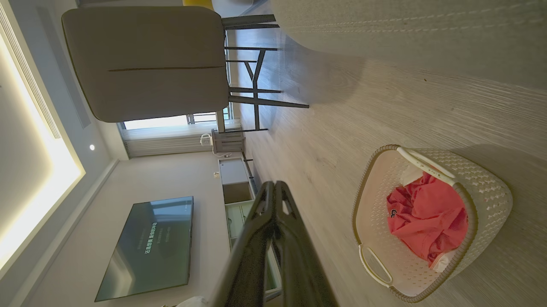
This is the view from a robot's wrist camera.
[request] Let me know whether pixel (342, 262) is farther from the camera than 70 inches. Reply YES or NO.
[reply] NO
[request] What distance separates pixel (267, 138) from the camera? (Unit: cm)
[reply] 218.1 centimetres
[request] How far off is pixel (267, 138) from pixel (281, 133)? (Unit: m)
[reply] 0.516 metres
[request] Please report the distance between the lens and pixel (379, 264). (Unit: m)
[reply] 0.499 metres
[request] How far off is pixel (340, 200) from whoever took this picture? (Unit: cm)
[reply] 91.1 centimetres
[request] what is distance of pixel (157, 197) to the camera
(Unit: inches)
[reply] 117.9 inches
